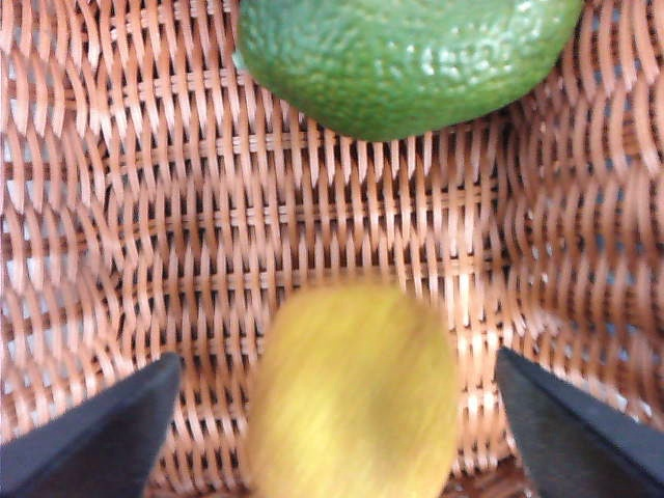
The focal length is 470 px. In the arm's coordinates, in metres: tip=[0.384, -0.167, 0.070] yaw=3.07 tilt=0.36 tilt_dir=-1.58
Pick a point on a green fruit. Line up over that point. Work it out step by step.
Green fruit: at (405, 62)
Spot straight below the gripper: (343, 362)
Offset right in the image: about 0.015 m
Offset up in the image: about 0.071 m
Image right, in the arm's axes = (cos(yaw), sin(yaw)) = (cos(3.07), sin(3.07)) = (-0.997, 0.072)
Image up, in the arm's axes = (-sin(yaw), cos(yaw)) = (-0.072, -0.997)
Move = offset right * image right + offset up * image up = 0.015 * (-0.997, 0.072) + 0.071 * (-0.072, -0.997) = (-0.020, -0.070) m
Target = tip + move = (0.384, -0.167) + (-0.020, -0.070) = (0.364, -0.237) m
Length of the move = sqrt((-0.020)^2 + (-0.070)^2) = 0.073 m
Already lined up (within 0.02 m)? 0.073 >= 0.02, so no
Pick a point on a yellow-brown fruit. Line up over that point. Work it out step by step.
Yellow-brown fruit: at (353, 398)
Spot straight below the gripper: (343, 362)
Offset right in the image: about 0.002 m
Offset up in the image: about -0.007 m
Image right, in the arm's axes = (cos(yaw), sin(yaw)) = (cos(3.07), sin(3.07)) = (-0.997, 0.072)
Image up, in the arm's axes = (-sin(yaw), cos(yaw)) = (-0.072, -0.997)
Move = offset right * image right + offset up * image up = 0.002 * (-0.997, 0.072) + (-0.007) * (-0.072, -0.997) = (-0.001, 0.007) m
Target = tip + move = (0.384, -0.167) + (-0.001, 0.007) = (0.383, -0.160) m
Length of the move = sqrt((-0.001)^2 + 0.007^2) = 0.007 m
Already lined up (within 0.02 m)? 0.007 < 0.02, so yes
